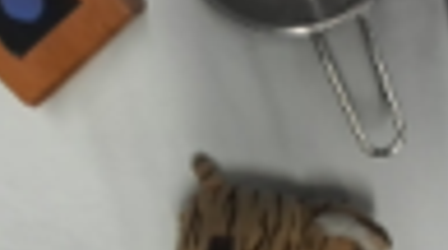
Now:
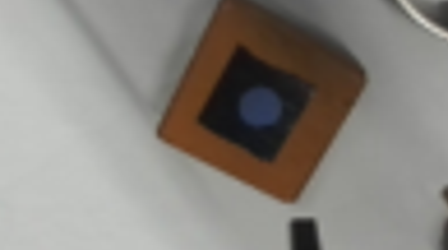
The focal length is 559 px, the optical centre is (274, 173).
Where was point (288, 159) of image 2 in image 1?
[37, 62]
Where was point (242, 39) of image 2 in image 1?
out of view
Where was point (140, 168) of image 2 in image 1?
out of view
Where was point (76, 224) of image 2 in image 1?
out of view
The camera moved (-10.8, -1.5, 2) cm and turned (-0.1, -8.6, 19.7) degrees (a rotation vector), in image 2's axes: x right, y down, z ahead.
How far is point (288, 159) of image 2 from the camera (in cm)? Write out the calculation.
Match in image 1: (37, 62)
Lens distortion: small
Without the rotation = (37, 62) rotated by (0.1, 8.6, -19.7) degrees = (107, 135)
Shift in x = 107 - 288 = -181 px
Pixels from centre = 107 - 274 = -167 px
Depth = (focal length · move right - pixels from centre · move ahead) / shift = (559 · (-10.8) - (-167) · 2) / (-181) = (-6037.2 - (-334)) / (-181) = -5703.2 / (-181) = 31.5 cm
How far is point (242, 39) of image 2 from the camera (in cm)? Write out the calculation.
Match in image 1: out of view, so can't triangulate
Estimated depth ≈ 29.5 cm
